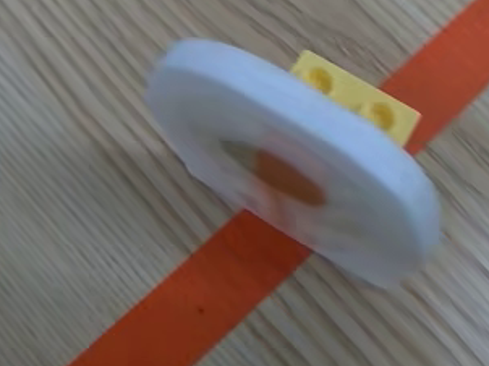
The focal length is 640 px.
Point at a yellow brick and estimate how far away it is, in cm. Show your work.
Pixel: (316, 65)
Edges: (299, 56), (412, 131)
Size in pixels = √((412 − 299)² + (131 − 56)²) = 136 px
Actual size ≈ 3.3 cm
Distance = focal length × actual size / size in pixels = 640 × 3.3 / 136 = 15.5 cm
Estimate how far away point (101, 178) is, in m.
0.159
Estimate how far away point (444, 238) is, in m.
0.156
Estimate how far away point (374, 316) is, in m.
0.150
